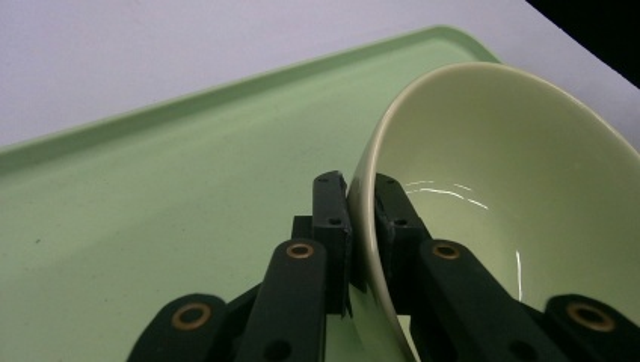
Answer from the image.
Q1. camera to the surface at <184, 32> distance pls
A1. Measured from the camera, the surface at <184, 32> is 19.5 cm away.

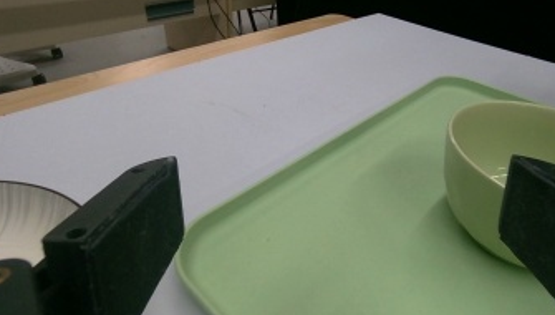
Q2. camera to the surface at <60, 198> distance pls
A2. Measured from the camera, the surface at <60, 198> is 20.1 cm away.

